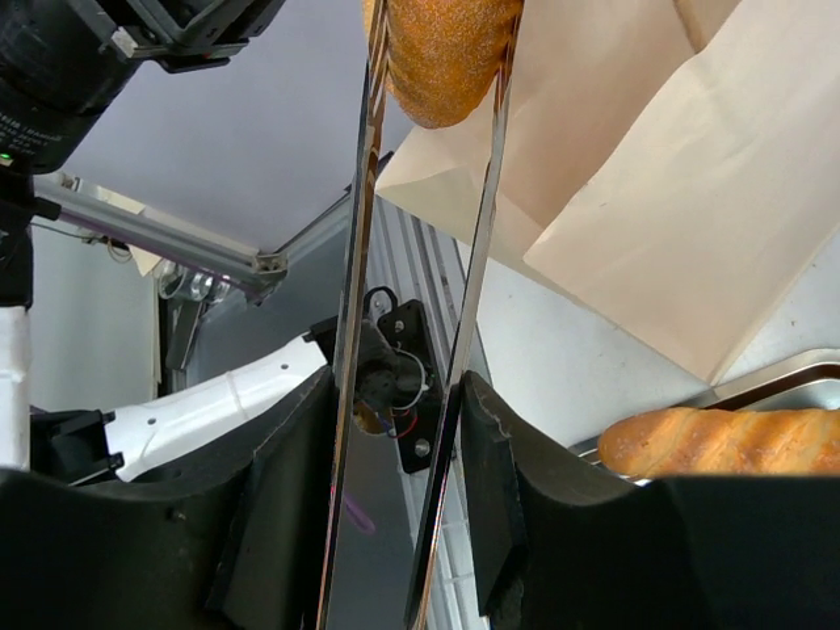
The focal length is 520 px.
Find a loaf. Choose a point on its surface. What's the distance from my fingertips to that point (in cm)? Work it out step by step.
Where the fingertips would meet: pixel (398, 380), depth ~ 14.9 cm
Loaf: pixel (448, 45), depth ~ 14.6 cm
Ahead = object depth - fingertip depth = 14.6 - 14.9 = -0.3 cm
Right of the fingertips ~ 1.4 cm
Down from the fingertips ~ -9.6 cm
Straight-line distance = sqrt(ahead**2 + right**2 + down**2) = sqrt((-0.3)**2 + 1.4**2 + (-9.6)**2) = 9.7 cm
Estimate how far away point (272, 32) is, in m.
0.515
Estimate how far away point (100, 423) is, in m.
0.424
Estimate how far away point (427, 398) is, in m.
0.584
